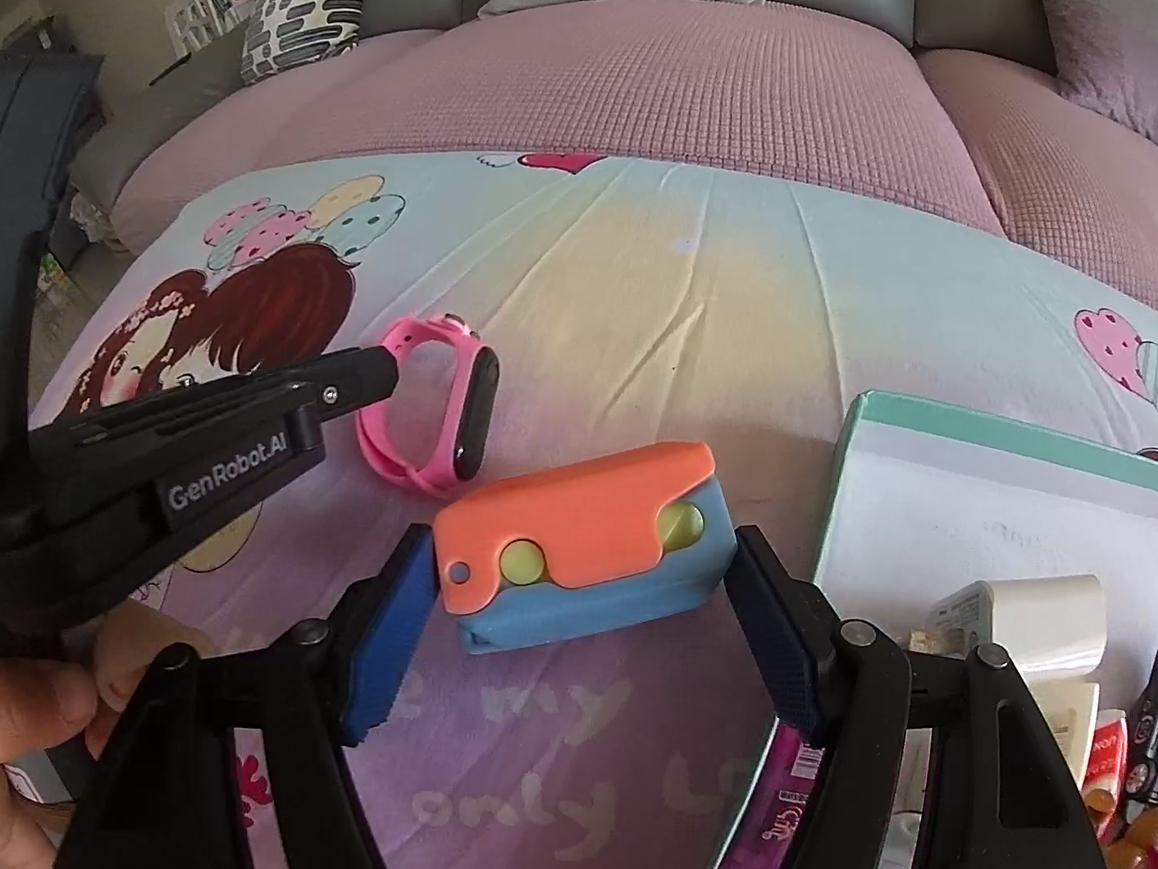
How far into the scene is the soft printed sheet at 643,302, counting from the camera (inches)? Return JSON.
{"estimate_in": 7.7}

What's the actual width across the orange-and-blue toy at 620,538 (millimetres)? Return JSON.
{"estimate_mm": 40}

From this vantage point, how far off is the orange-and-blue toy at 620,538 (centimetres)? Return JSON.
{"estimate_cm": 10.9}

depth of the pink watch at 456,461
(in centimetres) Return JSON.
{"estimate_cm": 14.7}

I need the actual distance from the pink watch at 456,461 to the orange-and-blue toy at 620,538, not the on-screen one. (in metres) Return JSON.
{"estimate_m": 0.060}

